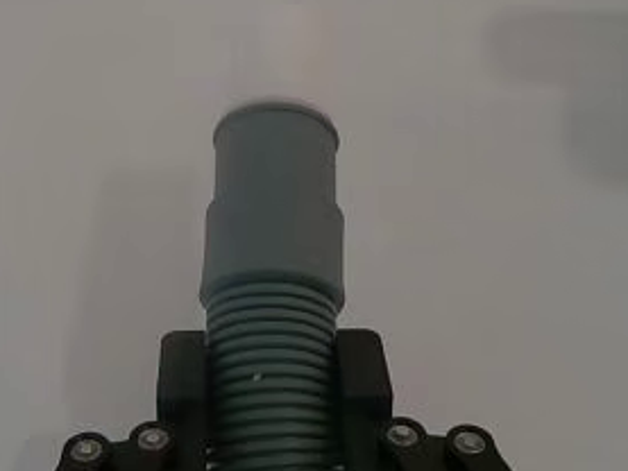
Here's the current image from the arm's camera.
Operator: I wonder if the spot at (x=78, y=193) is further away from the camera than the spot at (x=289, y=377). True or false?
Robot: True
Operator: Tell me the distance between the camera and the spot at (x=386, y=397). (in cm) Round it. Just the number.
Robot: 15
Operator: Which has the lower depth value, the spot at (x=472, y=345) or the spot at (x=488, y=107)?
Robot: spot at (x=472, y=345)
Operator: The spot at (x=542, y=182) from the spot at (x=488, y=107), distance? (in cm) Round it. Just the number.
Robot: 3
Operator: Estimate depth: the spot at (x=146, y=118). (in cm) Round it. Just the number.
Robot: 24
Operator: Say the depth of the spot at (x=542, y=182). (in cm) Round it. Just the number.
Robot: 24
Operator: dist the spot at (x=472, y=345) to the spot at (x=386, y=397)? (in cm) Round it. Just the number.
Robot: 7
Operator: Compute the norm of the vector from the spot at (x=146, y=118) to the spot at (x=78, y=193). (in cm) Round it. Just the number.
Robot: 3
